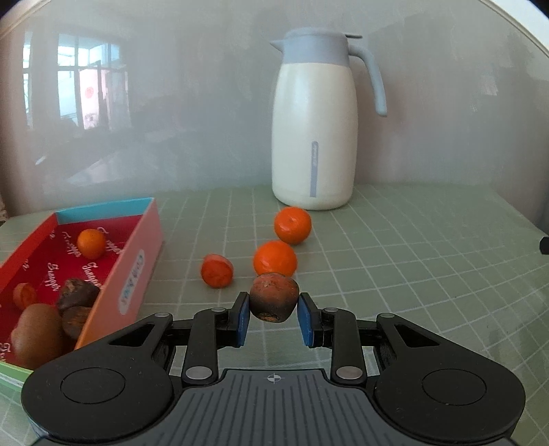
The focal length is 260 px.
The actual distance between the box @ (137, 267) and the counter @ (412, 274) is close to 0.271 meters.
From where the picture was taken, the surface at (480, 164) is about 0.472 meters away.
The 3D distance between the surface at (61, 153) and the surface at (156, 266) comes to 0.422 meters.
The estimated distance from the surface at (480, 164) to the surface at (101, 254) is 0.786 meters.
